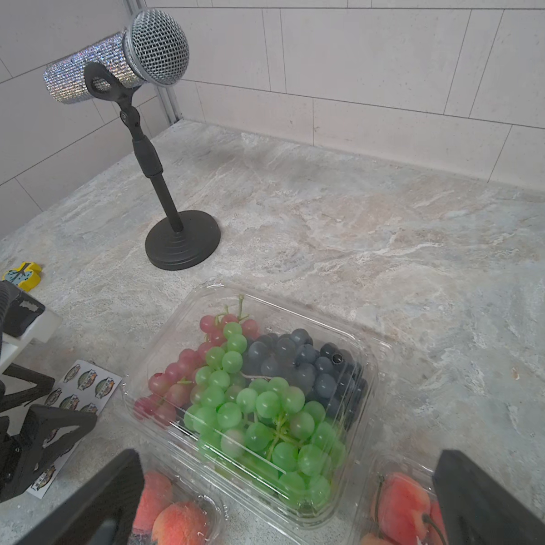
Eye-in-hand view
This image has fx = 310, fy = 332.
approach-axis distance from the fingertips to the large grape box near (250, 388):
12.3cm
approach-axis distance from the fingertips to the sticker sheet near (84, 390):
19.8cm
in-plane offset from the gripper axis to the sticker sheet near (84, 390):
23.3cm to the left, 16.2cm down
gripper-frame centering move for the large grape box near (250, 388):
3.1cm to the left, 8.8cm down
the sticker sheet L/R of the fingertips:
left
